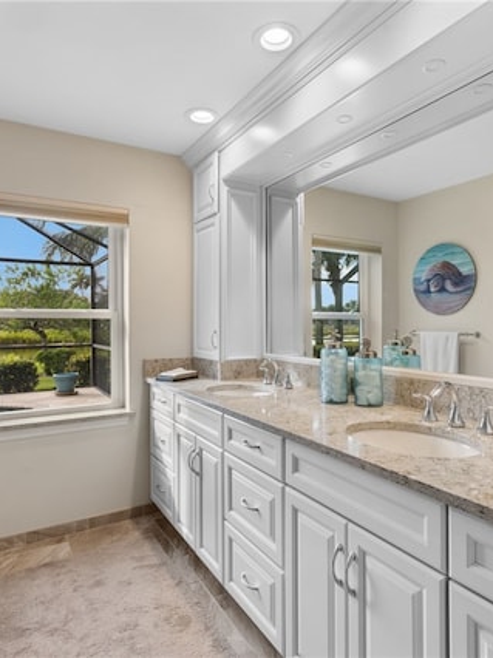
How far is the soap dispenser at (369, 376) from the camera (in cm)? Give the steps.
Edge pixels: (367, 338), (367, 407)
Actual size: about 28.5 cm
Size in the image = 407 - 338 = 69 px
Focal length: about 440 px
Distance = focal length * actual size / size in the image = 440 * 28.5 / 69 = 181.7 cm
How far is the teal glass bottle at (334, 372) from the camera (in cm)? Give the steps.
Edge pixels: (335, 331), (334, 404)
Actual size: about 31.5 cm
Size in the image = sqrt((335 - 334)^2 + (404 - 331)^2) = 73 px
Distance = focal length * actual size / size in the image = 440 * 31.5 / 73 = 189.9 cm
